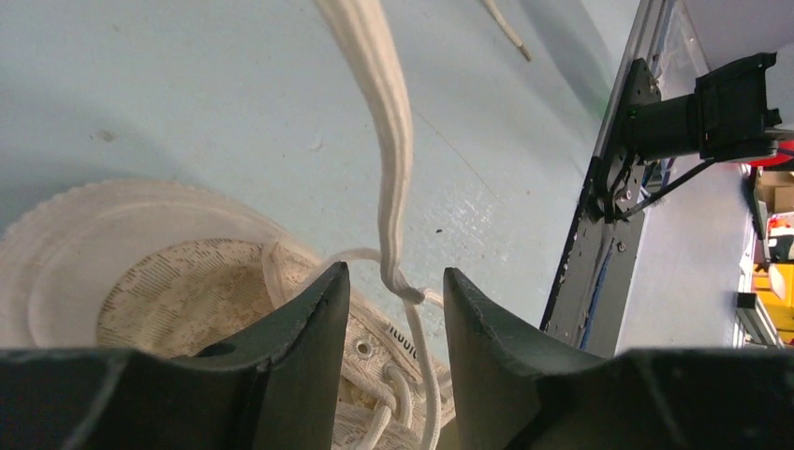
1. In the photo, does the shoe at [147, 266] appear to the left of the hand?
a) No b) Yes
b
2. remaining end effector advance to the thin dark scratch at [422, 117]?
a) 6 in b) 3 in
a
